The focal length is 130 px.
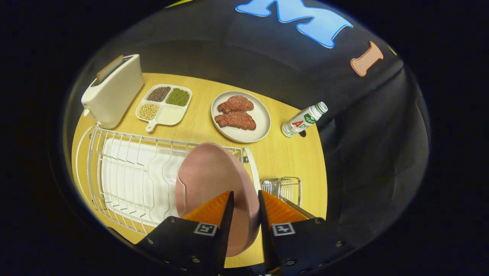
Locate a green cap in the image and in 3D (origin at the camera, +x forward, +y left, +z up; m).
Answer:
(321, 108), at (0.315, -0.217, 0.118)

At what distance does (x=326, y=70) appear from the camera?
35.1 cm

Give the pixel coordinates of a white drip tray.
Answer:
(130, 169)

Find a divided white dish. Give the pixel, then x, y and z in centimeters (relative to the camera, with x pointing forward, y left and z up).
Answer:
(164, 105), at (31.1, 26.4, 13.3)

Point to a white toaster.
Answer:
[111,92]

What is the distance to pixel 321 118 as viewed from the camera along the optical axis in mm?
731

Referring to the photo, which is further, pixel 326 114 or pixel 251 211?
pixel 326 114

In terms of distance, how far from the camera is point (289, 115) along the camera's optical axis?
56.1cm

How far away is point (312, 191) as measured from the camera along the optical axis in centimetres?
42.1

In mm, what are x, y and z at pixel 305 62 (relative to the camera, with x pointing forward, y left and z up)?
(338, -211, 342)

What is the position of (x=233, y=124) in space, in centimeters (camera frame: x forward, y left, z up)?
(36.8, 4.6, 6.3)

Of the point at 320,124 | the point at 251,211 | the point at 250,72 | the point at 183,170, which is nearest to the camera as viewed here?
the point at 251,211

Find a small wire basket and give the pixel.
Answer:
[284, 187]

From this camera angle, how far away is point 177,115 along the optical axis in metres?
0.322

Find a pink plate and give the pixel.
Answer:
(208, 177)

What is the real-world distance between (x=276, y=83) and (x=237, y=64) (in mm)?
189

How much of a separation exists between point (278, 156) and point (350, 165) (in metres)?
0.594

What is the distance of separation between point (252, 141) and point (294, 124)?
0.551 feet

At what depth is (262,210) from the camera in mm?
96

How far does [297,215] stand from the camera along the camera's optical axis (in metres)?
0.080

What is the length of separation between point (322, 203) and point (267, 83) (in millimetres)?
637

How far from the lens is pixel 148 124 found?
27.4 cm

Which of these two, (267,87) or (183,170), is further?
(267,87)
